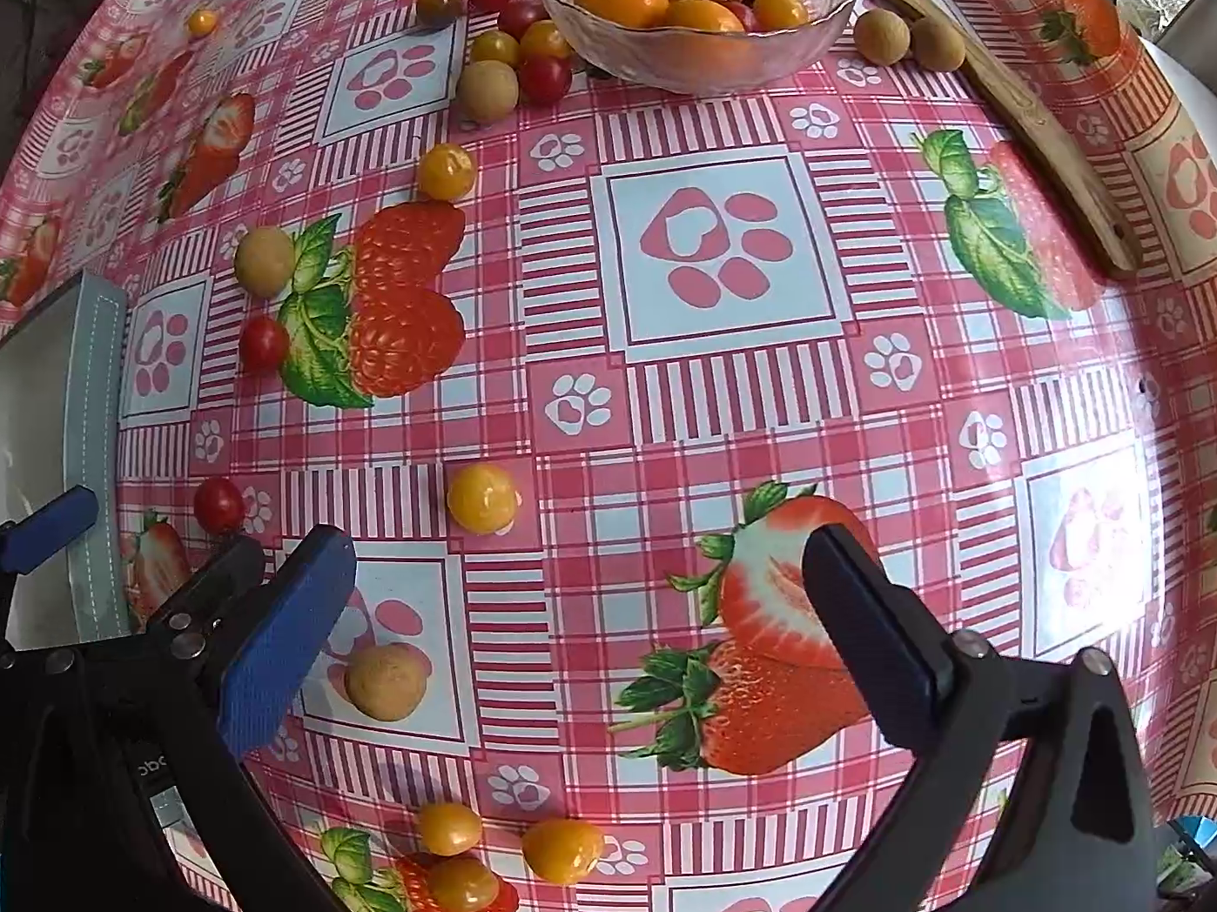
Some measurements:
depth of the yellow tomato seen at (481, 499): 14.2 centimetres.
the yellow tomato seen at (481, 499) physical width: 2.0 centimetres.
